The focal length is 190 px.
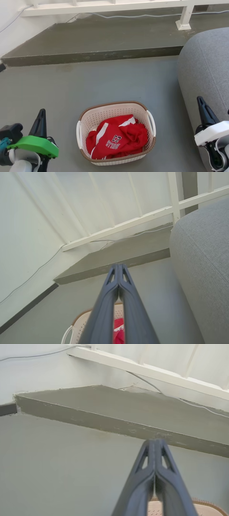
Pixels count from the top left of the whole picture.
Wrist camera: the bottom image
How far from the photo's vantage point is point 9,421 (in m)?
0.730

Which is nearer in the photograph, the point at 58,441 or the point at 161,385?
the point at 58,441

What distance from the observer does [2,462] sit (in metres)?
0.597

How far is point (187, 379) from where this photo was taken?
733mm

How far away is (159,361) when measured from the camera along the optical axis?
856 millimetres

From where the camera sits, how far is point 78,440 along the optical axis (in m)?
0.714

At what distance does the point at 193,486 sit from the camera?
2.071 feet

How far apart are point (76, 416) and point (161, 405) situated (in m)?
0.397

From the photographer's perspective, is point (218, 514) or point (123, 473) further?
point (123, 473)

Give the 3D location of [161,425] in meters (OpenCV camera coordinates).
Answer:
(0.194, -0.021, 0.767)

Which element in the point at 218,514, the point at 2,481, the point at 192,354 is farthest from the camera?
the point at 192,354

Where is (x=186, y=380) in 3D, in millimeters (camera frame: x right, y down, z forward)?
(287, -203, 731)

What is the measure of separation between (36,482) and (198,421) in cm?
69.5

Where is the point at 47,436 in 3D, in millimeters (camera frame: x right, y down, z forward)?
(-228, 25, 703)

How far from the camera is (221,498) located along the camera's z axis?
2.006 feet

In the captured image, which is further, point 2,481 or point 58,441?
point 58,441

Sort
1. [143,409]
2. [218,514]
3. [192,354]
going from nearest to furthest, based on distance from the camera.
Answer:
[218,514] < [192,354] < [143,409]

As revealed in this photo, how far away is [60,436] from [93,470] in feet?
0.603

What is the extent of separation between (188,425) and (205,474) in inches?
8.91

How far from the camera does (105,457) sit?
0.674 meters

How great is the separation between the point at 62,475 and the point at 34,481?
0.243 feet

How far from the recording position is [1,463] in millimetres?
595

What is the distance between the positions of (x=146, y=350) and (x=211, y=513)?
0.582 metres
